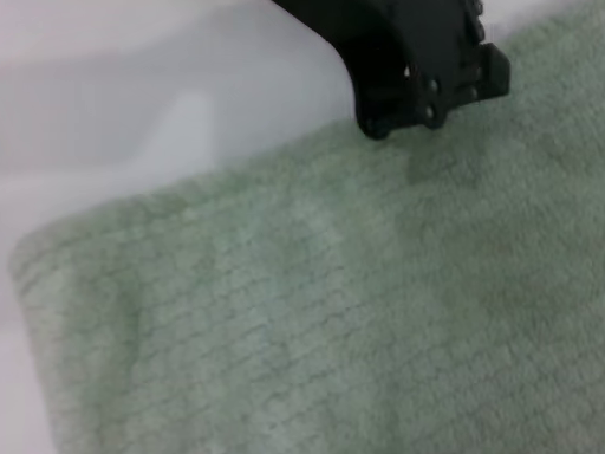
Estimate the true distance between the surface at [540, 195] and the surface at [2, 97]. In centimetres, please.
23.2 cm
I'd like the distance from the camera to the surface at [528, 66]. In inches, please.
11.7 in
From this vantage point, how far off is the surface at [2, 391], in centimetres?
26.9 cm
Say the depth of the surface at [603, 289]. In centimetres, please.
25.8 cm
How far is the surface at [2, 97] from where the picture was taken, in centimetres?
32.2 cm
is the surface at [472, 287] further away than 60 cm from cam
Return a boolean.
False
